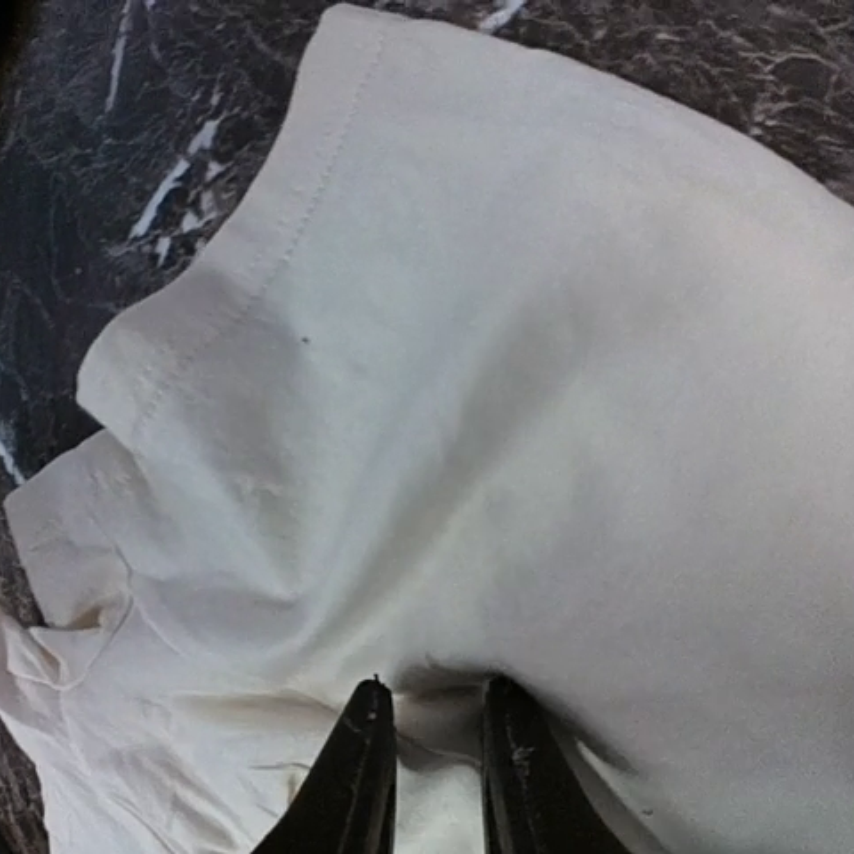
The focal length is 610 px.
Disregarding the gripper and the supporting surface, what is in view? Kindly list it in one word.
Fabric
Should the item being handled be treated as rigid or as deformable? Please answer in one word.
Deformable
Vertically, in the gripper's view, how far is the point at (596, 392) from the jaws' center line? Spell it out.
Up five centimetres
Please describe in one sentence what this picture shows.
A white fabric item with stitched hems lies crumpled on a dark, marble-patterned surface, with the two dark jaws of a gripper at the bottom of the view.
